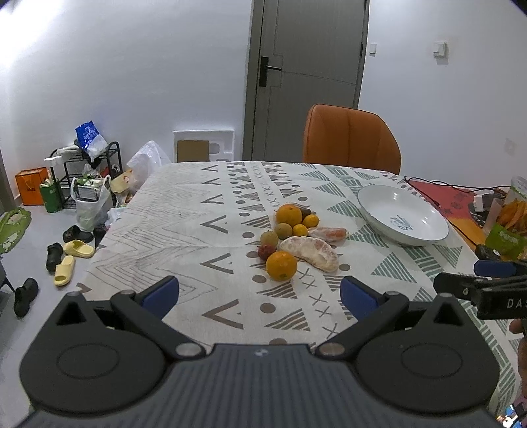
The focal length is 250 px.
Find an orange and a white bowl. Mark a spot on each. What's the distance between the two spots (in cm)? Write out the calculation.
Orange: pixel (280, 265), depth ≈ 29.6 cm
White bowl: pixel (407, 219), depth ≈ 46.1 cm
Gap across the image ≈ 29.6 cm
Depth gap = 46.1 - 29.6 = 16.5 cm
Total distance = √(gap across the image² + depth gap²) = √(29.6² + 16.5²) = 33.9 cm
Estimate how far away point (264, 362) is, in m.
0.054
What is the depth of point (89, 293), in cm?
24.6
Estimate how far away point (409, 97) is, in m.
1.129
